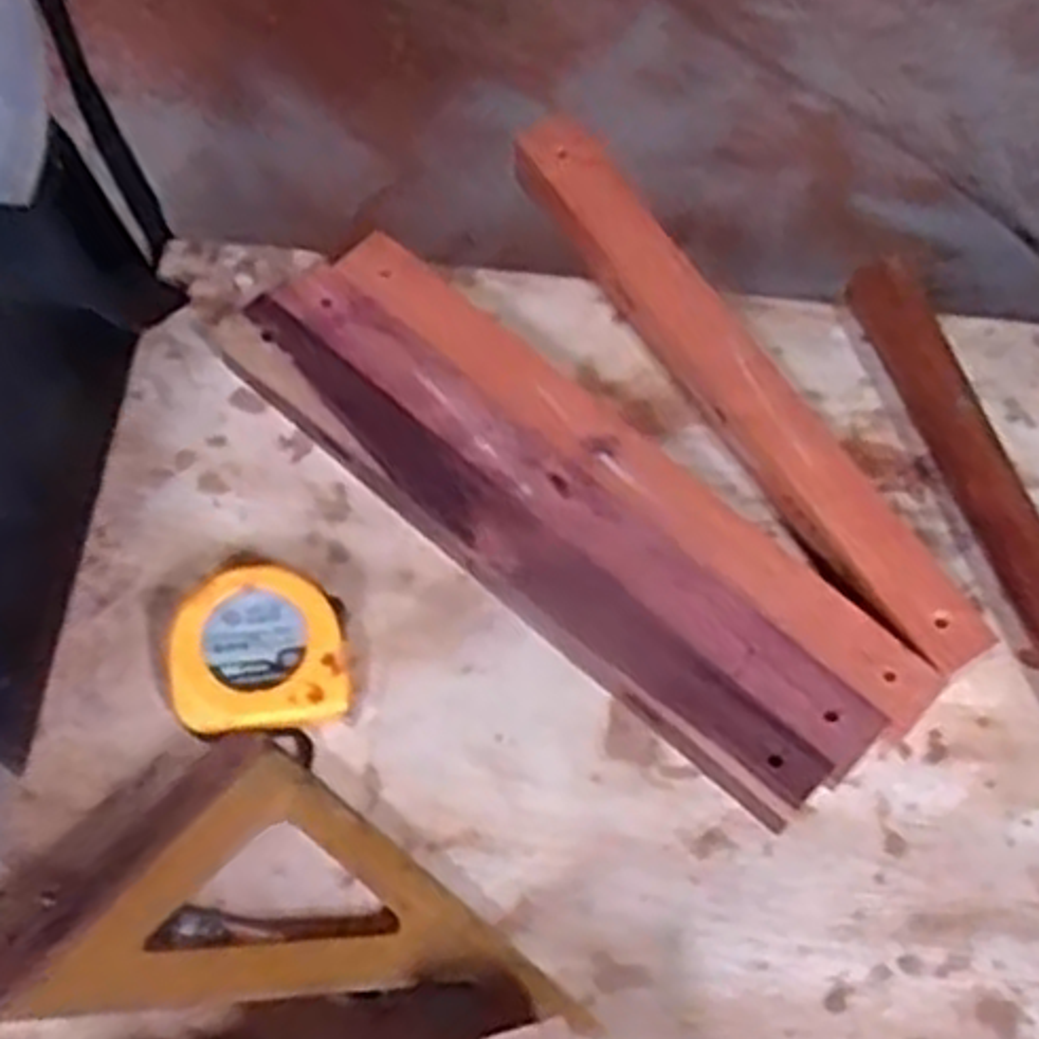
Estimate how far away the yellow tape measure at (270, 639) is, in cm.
53.6
